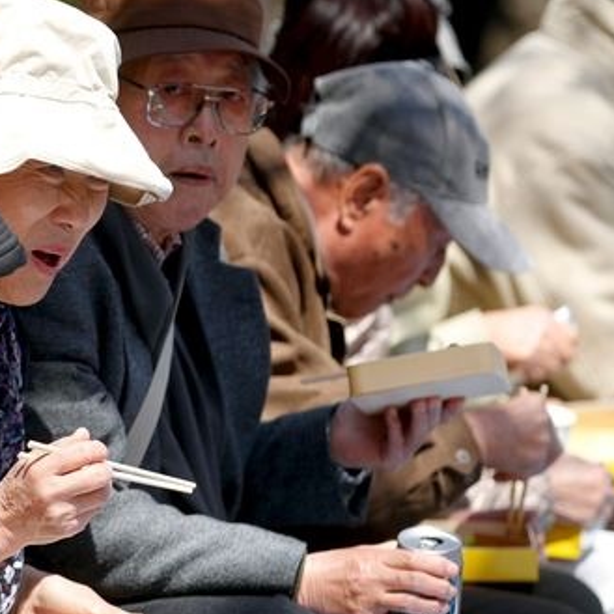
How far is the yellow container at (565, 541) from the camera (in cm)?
993.4
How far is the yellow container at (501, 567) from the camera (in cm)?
914.5
